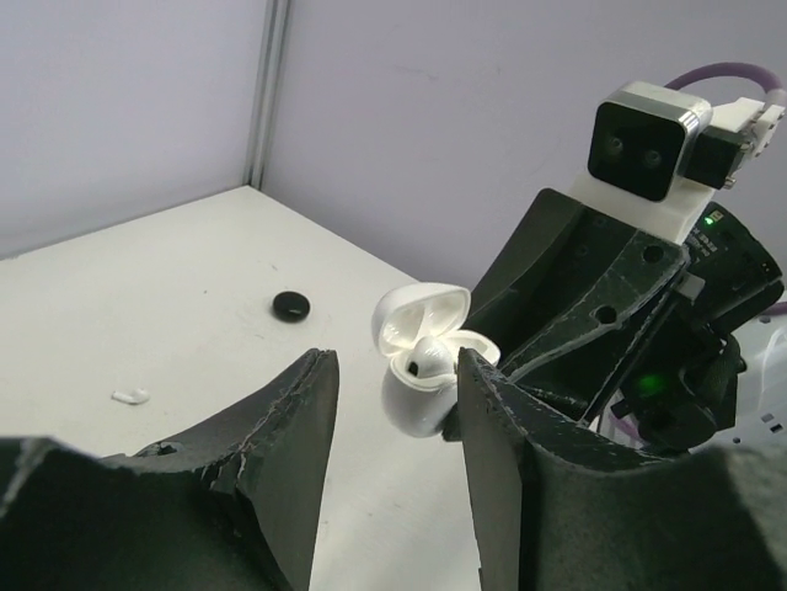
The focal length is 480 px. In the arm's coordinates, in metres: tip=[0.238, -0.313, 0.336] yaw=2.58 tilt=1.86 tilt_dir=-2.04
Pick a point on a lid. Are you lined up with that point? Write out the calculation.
Lid: at (411, 313)
Where the gripper would land if lowered vertically: (388, 374)
Gap right in the picture: about 0.004 m
Gap up in the picture: about 0.019 m
Picture right, in the arm's axes = (cos(yaw), sin(yaw)) = (cos(2.58), sin(2.58)) = (-0.846, 0.533)
Picture up, in the arm's axes = (-sin(yaw), cos(yaw)) = (-0.533, -0.846)
Move = gap right * picture right + gap up * picture up = 0.004 * (-0.846, 0.533) + 0.019 * (-0.533, -0.846) = (-0.014, -0.014) m
Target = tip + move = (0.238, -0.313) + (-0.014, -0.014) = (0.224, -0.327) m
Length of the move = sqrt((-0.014)^2 + (-0.014)^2) = 0.01980 m
Lined up (within 0.02 m)? 0.01980 < 0.02, so yes
